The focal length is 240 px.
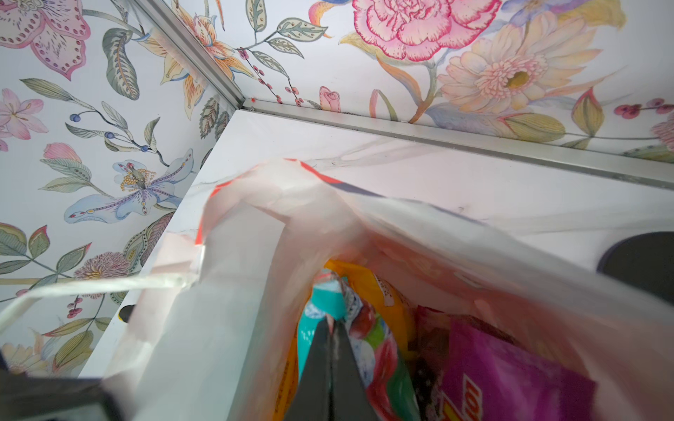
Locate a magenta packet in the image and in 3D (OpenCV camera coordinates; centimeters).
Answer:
(511,379), at (8.9, 8.2, 11.4)

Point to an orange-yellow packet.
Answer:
(357, 272)

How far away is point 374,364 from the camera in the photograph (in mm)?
101

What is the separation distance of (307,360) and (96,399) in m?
0.071

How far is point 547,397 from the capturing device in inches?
4.14

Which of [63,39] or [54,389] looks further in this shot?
[63,39]

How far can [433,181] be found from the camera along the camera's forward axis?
0.328 metres

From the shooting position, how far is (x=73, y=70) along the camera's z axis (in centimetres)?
36.9

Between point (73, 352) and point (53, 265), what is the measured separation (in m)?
0.188

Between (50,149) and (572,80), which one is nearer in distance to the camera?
(572,80)

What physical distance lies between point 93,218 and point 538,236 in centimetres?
69.6

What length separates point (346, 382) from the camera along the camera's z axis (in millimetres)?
63

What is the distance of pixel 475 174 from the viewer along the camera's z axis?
31.2cm

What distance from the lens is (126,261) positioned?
50.5 centimetres

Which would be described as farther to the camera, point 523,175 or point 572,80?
point 523,175

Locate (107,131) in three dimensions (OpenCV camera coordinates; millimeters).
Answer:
(-395, -114, 422)

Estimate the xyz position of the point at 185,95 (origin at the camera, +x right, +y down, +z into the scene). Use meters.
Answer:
(-0.308, -0.211, 0.510)

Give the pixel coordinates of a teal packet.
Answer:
[320,302]

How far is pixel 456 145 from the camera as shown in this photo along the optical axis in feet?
1.136

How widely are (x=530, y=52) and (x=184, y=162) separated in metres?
0.625
